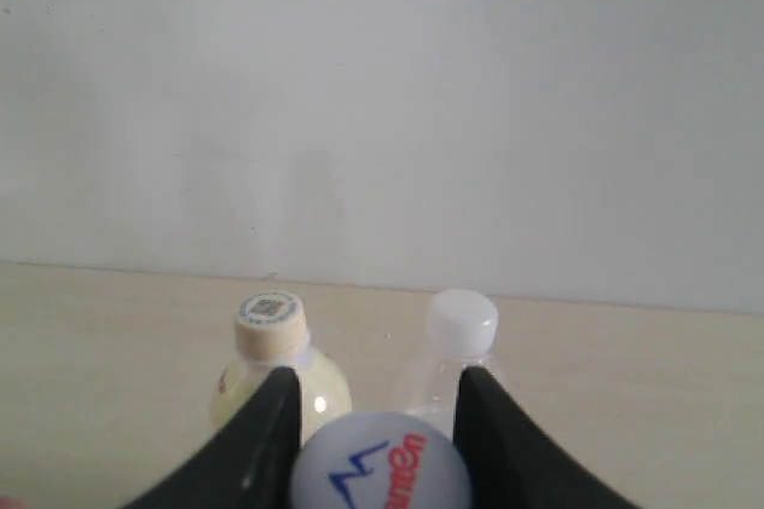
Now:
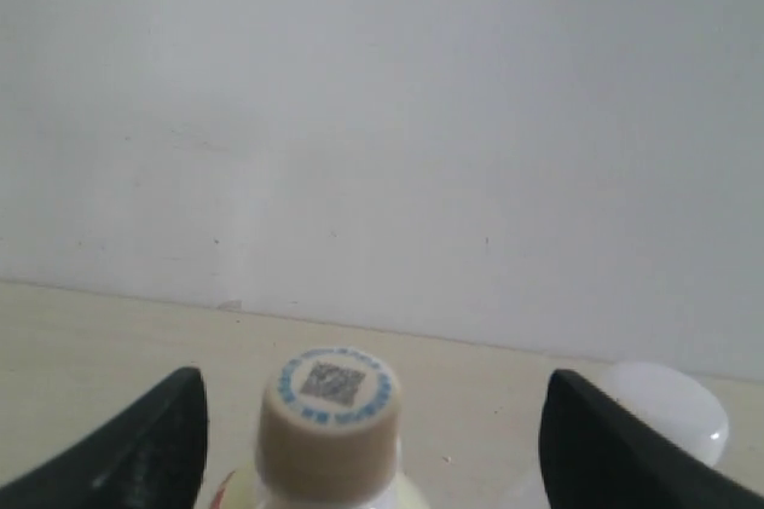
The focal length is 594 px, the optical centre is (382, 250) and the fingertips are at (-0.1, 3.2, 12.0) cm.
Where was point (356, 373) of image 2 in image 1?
[279, 302]
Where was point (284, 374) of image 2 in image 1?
[243, 304]
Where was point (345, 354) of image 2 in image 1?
[276, 294]
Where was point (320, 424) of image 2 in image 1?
[257, 325]
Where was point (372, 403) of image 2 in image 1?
[283, 315]
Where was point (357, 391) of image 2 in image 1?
[277, 310]
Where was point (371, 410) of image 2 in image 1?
[282, 318]
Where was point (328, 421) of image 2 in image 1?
[261, 323]
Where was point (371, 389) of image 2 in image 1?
[284, 309]
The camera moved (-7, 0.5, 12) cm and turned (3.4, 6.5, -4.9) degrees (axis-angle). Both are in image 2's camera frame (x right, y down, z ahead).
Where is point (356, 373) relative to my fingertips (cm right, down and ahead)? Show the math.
Same point in image 1: (279, 302)
Lens distortion: small
With the camera's turn undone = (279, 302) rotated by (-3.4, -6.5, 4.9) degrees = (201, 327)
Shift in x = 201 - 356 = -155 px
Pixels from centre = 201 - 382 = -181 px
Depth = (focal length * move right - pixels from centre * move ahead) / shift = (594 * (-7) - (-181) * 12) / (-155) = (-4158 - (-2172)) / (-155) = -1986 / (-155) = 12.8 cm
Right of the camera = (x - centre x) * depth / focal length = (356 - 382) * 12.8 / 594 = -0.6 cm
Down from the camera = (y - centre y) * depth / focal length = (373 - 250) * 12.8 / 594 = 2.7 cm
From the fingertips = (right, down, depth) - fingertips = (-0.6, 2.7, 12.8) - (-0.1, 3.2, 12.0) = (-0.5, -0.5, 0.8) cm
Between the fingers? maybe
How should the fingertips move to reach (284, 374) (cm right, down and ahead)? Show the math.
Same point in image 1: (243, 304)
Lens distortion: small
With the camera's turn undone = (243, 304) rotated by (-3.4, -6.5, 4.9) degrees = (163, 327)
Shift in x = 163 - 284 = -121 px
Pixels from centre = 163 - 382 = -219 px
Depth = (focal length * move right - pixels from centre * move ahead) / shift = (594 * (-7) - (-219) * 12) / (-121) = (-4158 - (-2628)) / (-121) = -1530 / (-121) = 12.6 cm
Right of the camera = (x - centre x) * depth / focal length = (284 - 382) * 12.6 / 594 = -2.1 cm
Down from the camera = (y - centre y) * depth / focal length = (374 - 250) * 12.6 / 594 = 2.6 cm
From the fingertips = (right, down, depth) - fingertips = (-2.1, 2.6, 12.6) - (-0.1, 3.2, 12.0) = (-2.0, -0.6, 0.6) cm
Between the fingers? maybe
